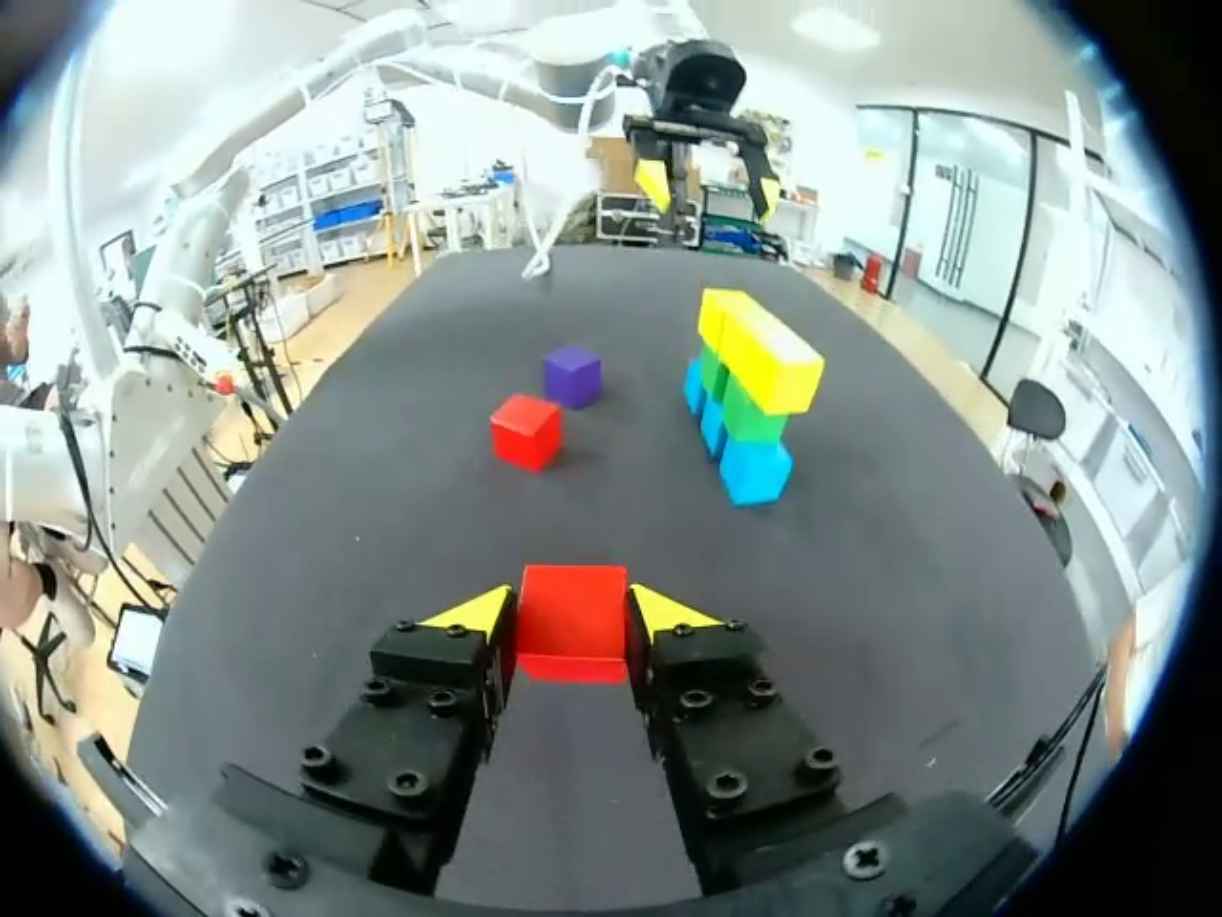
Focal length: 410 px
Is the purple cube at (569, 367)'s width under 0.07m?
Yes.
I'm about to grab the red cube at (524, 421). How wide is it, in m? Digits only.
0.041
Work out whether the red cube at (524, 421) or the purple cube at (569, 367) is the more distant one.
purple cube
